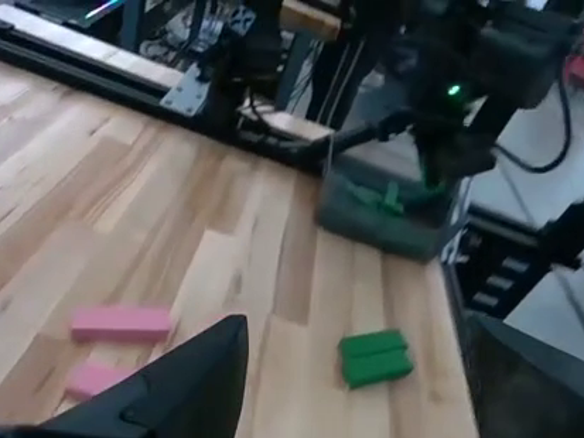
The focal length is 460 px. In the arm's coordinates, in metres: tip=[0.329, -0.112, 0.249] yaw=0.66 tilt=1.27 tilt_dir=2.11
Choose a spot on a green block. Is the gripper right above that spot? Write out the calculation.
Green block: pixel (378, 368)
Where the gripper would land: below the picture
Gap right in the picture: about 0.140 m
Gap up in the picture: about 0.210 m
Picture right, in the arm's axes = (cos(yaw), sin(yaw)) = (cos(0.66), sin(0.66)) = (0.790, 0.613)
Picture up, in the arm's axes = (-sin(yaw), cos(yaw)) = (-0.613, 0.790)
Move = gap right * picture right + gap up * picture up = 0.140 * (0.790, 0.613) + 0.210 * (-0.613, 0.790) = (-0.018, 0.252) m
New position = tip + move = (0.329, -0.112) + (-0.018, 0.252) = (0.311, 0.140) m
Distance to move = sqrt((-0.018)^2 + 0.252^2) = 0.253 m
Lined up (within 0.02 m)? 0.253 >= 0.02, so no
